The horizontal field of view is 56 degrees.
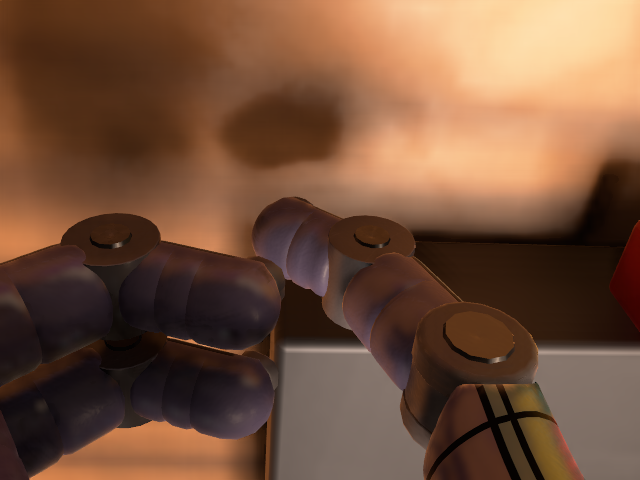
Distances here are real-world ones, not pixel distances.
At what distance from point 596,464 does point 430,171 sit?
0.208 ft

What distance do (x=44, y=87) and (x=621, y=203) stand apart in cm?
10.6

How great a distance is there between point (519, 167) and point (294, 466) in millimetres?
68

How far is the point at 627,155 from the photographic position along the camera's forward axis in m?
0.112

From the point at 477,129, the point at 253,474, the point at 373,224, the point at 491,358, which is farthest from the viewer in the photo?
the point at 253,474

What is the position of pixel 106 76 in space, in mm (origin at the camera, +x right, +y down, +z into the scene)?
(-34, -26, 98)

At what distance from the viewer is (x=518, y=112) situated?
106mm

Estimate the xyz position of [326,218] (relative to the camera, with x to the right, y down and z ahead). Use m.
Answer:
(0.001, -0.003, 0.088)

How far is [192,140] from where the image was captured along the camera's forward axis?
4.12 inches

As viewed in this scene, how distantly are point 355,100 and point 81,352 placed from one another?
59 mm

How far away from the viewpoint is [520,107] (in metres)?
0.105

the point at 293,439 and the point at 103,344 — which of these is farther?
the point at 293,439

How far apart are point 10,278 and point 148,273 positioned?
0.52 inches

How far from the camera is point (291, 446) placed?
0.347ft

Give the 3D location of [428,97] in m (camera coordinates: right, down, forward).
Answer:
(0.018, -0.024, 0.103)

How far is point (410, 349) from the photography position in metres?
0.070

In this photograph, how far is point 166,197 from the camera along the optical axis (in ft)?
0.363

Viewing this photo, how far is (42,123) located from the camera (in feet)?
0.332

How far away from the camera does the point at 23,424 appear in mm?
66

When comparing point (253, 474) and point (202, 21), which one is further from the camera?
point (253, 474)

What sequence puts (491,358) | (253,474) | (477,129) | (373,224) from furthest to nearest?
(253,474) > (477,129) > (373,224) > (491,358)

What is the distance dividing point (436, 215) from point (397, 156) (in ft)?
0.050

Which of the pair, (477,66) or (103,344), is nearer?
(103,344)
